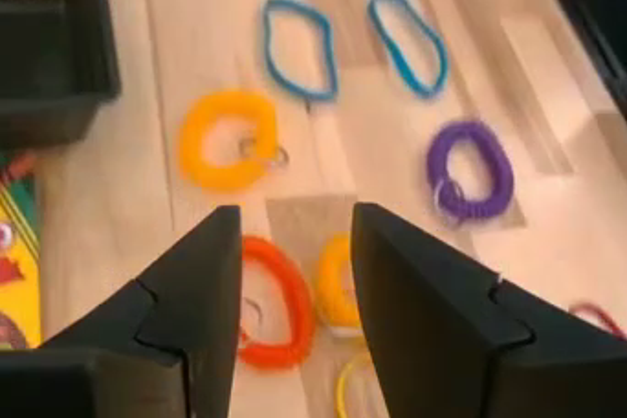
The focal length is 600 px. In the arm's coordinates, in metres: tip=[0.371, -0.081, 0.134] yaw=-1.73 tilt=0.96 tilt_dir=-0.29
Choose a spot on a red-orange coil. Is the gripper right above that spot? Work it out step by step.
Red-orange coil: at (274, 301)
Where the gripper would land: (211, 388)
Offset right in the picture ≈ 0.026 m
Offset up in the picture ≈ 0.036 m
Picture right, in the arm's axes = (cos(yaw), sin(yaw)) = (cos(-1.73), sin(-1.73)) = (-0.159, -0.987)
Picture up, in the arm's axes = (-sin(yaw), cos(yaw)) = (0.987, -0.159)
Move = offset right × picture right + offset up × picture up = 0.026 × (-0.159, -0.987) + 0.036 × (0.987, -0.159) = (0.031, -0.031) m
Goal = tip + move = (0.371, -0.081) + (0.031, -0.031) = (0.402, -0.112) m
Length of the move = √(0.031² + (-0.031)²) = 0.044 m
Lined up (within 0.02 m)? 0.044 ≥ 0.02, so no
